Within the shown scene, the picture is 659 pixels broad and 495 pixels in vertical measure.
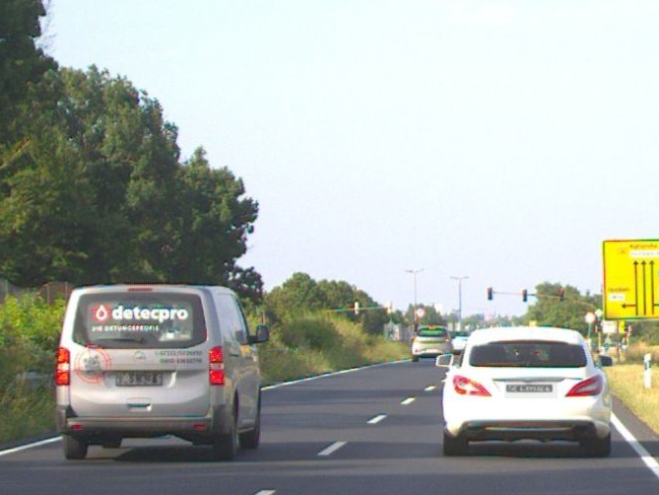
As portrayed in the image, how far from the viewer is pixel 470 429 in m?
36.4

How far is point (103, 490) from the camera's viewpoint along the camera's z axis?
2990 centimetres

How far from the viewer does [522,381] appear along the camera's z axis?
3591 centimetres

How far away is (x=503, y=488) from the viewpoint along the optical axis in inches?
1195

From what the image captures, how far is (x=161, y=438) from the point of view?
3501 centimetres
